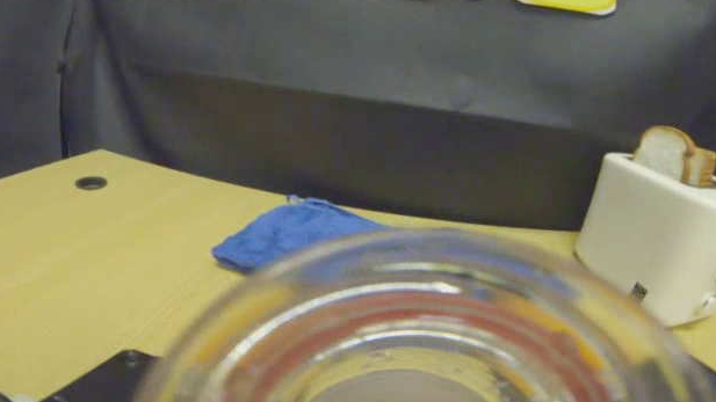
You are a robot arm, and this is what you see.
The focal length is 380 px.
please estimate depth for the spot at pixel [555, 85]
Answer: 46 cm
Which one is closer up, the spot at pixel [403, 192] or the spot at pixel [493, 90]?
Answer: The spot at pixel [493, 90]
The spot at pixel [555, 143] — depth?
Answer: 49 cm
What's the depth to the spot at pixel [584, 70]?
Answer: 43 cm
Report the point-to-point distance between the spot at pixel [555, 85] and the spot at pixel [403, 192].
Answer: 29 cm
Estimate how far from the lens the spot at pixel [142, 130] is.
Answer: 62 cm
